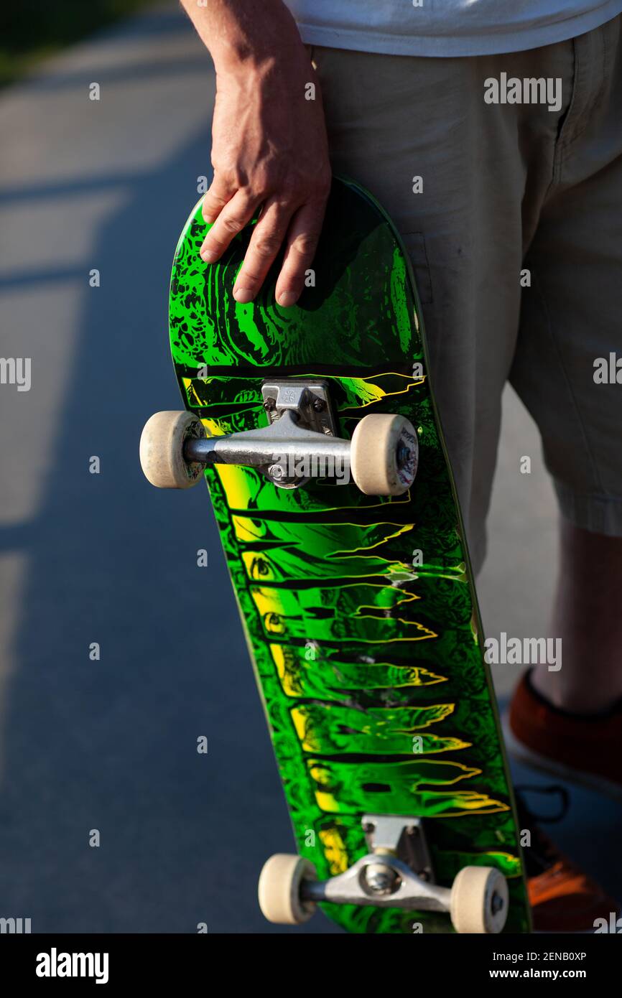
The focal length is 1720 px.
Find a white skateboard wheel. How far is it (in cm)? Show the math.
Position in the image: (383, 454)
Endpoints: (383, 495), (384, 413)
Apparent span = √((384 - 383)² + (495 - 413)²) = 82 px
Actual span ≈ 5.8 cm
Depth = focal length × actual span / apparent span = 1720 × 5.8 / 82 = 121.7 cm
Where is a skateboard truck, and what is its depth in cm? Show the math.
Position in the image: (286, 444)
Endpoints: (142, 442), (417, 446)
Apparent span = √((417 - 142)² + (446 - 442)²) = 275 px
Actual span ≈ 20.3 cm
Depth = focal length × actual span / apparent span = 1720 × 20.3 / 275 = 127.0 cm
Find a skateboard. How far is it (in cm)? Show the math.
Position in the image: (350, 580)
Endpoints: (248, 227), (427, 927)
Apparent span = √((427 - 248)² + (927 - 227)²) = 723 px
Actual span ≈ 57.7 cm
Depth = focal length × actual span / apparent span = 1720 × 57.7 / 723 = 137.3 cm
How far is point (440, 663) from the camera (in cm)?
138.8
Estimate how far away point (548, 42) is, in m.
1.242
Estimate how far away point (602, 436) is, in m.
1.459
